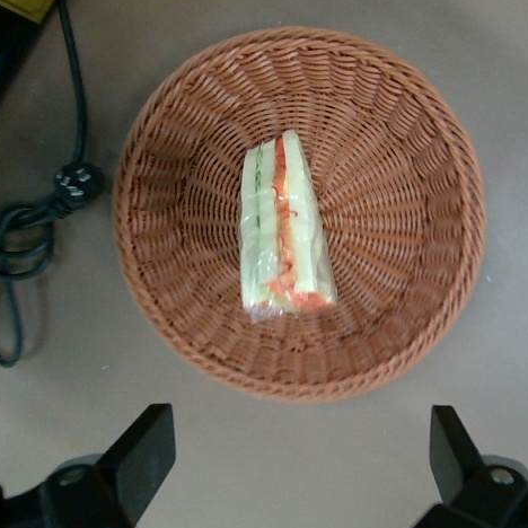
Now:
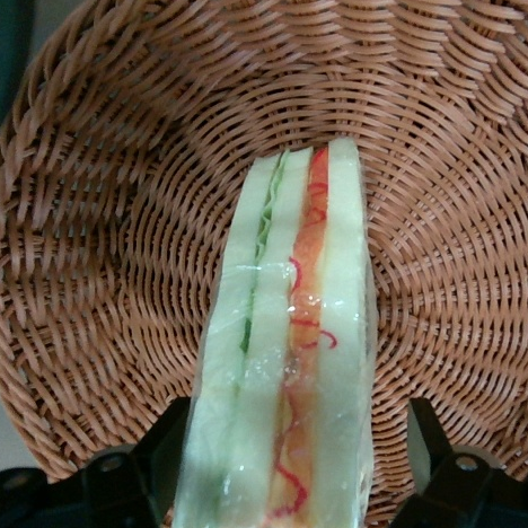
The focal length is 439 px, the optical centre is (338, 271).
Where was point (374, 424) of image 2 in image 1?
[340, 289]
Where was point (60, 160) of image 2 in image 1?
[149, 169]
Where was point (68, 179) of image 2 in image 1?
[153, 179]
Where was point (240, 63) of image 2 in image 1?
[231, 104]
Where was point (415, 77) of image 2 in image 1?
[321, 93]
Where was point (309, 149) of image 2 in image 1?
[273, 140]
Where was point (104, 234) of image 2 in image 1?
[172, 208]
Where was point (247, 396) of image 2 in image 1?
[262, 236]
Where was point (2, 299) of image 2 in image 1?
[131, 245]
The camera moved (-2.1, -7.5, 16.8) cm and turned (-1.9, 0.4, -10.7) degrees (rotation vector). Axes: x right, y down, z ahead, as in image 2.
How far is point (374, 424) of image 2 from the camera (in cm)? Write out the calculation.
Same point in image 1: (340, 289)
Lens distortion: small
Corrected for the turn = (340, 289) rotated by (1.9, -0.4, 10.7) degrees = (335, 274)
Disparity in y = 274 - 424 = -150 px
Pixels from centre = 274 - 271 = 3 px
Depth = (focal length * move down - pixels from centre * move ahead) / disparity = (439 * (-7.5) - 3 * 16.8) / (-150) = (-3292.5 - 50.4) / (-150) = -3342.9 / (-150) = 22.3 cm
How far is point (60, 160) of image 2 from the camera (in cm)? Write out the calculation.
Same point in image 1: (149, 169)
Lens distortion: small
Corrected for the turn = (149, 169) rotated by (1.9, -0.4, 10.7) degrees = (167, 119)
Disparity in x = 167 - 60 = 107 px
Pixels from centre = 167 - 338 = -171 px
Depth = (focal length * move right - pixels from centre * move ahead) / disparity = (439 * (-2.1) - (-171) * 16.8) / 107 = (-921.9 - (-2872.8)) / 107 = 1950.9 / 107 = 18.2 cm
